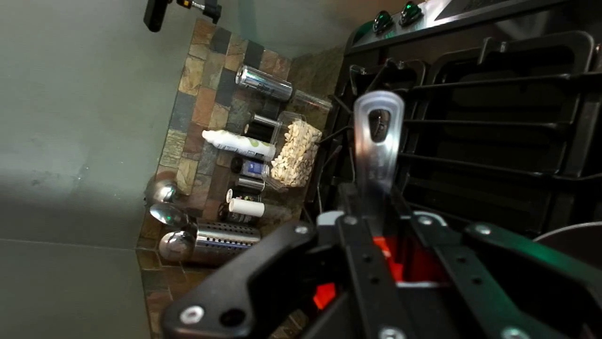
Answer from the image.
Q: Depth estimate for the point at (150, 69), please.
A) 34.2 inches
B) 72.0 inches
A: A
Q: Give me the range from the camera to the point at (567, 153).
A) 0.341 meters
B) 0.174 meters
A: A
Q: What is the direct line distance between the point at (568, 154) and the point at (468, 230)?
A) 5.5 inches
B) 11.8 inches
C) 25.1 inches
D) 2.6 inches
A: B
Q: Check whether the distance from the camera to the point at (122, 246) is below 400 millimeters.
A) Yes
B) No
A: B
